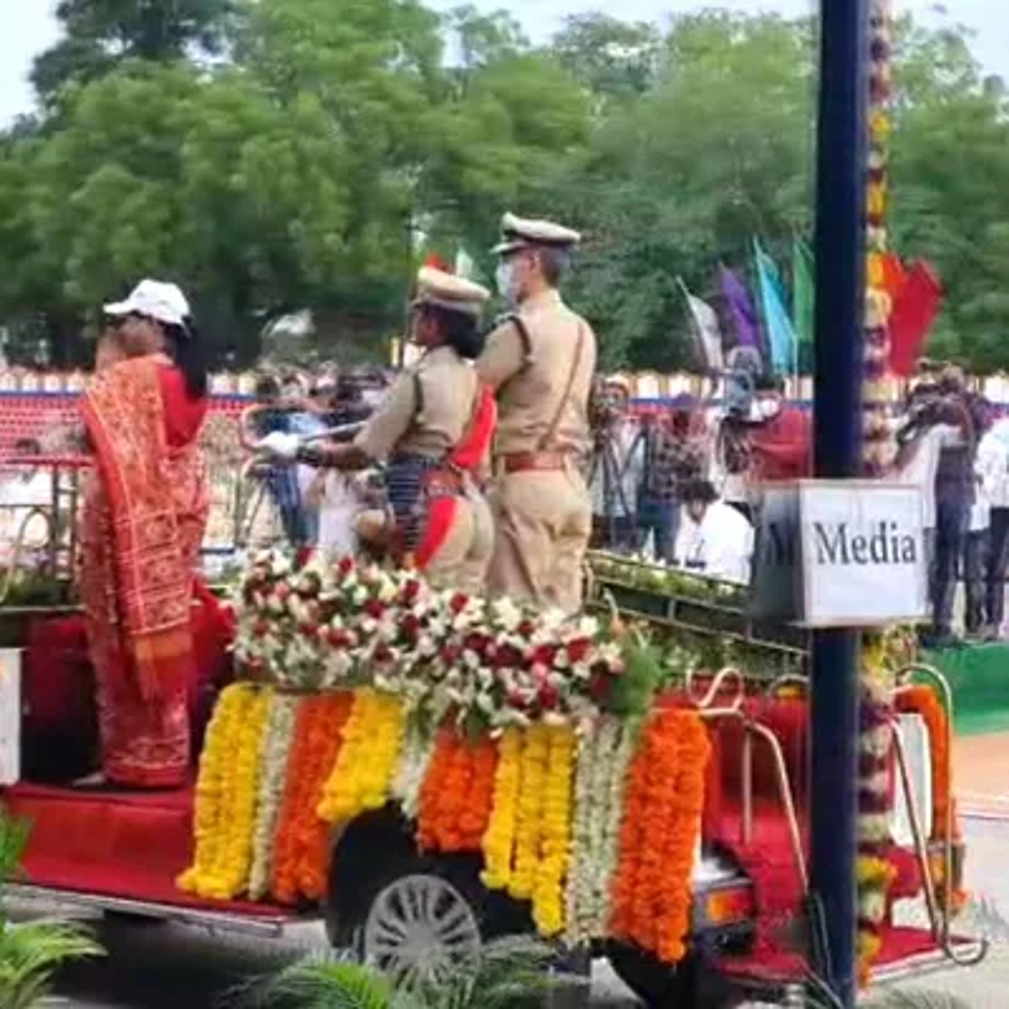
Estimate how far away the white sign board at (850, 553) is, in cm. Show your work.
Endpoints: (753, 553), (929, 553)
Real size: about 32.8 cm
Size in pixels = 929 - 753 = 176 px
Focal length: about 3030 px
Distance from the camera = focal length * real size / size in pixels = 3030 * 32.8 / 176 = 564.7 cm
